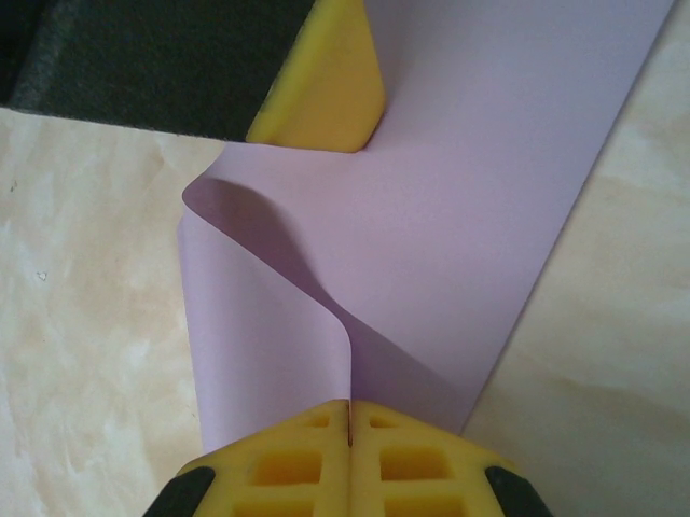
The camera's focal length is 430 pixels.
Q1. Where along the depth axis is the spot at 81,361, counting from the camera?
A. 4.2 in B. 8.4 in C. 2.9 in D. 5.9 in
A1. D.

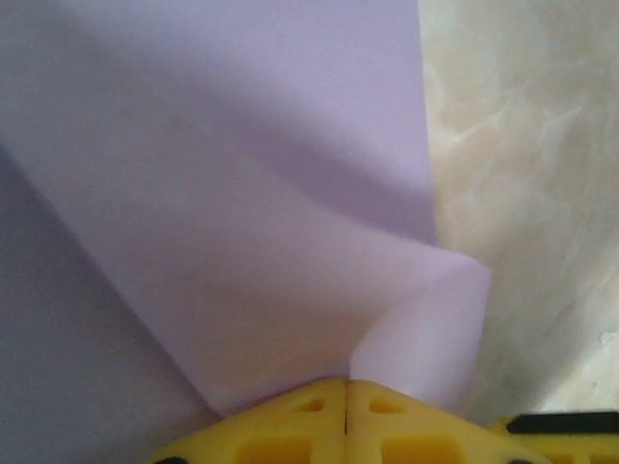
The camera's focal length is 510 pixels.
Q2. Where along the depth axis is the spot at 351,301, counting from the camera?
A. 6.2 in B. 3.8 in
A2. B.

